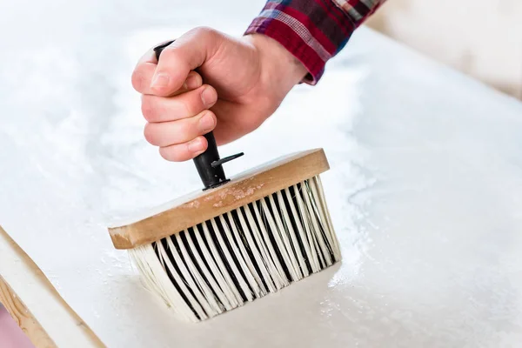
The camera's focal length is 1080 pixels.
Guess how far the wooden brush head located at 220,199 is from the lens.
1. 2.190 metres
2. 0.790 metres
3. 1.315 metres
2
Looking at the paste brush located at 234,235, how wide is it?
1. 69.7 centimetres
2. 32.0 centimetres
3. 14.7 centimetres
3
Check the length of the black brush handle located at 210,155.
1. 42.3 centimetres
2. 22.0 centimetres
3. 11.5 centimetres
3
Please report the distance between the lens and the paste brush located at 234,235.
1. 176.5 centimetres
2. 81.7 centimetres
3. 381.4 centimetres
2
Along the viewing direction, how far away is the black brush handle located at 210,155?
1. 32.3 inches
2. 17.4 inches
1
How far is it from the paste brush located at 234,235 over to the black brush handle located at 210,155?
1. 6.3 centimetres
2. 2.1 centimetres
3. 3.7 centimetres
1
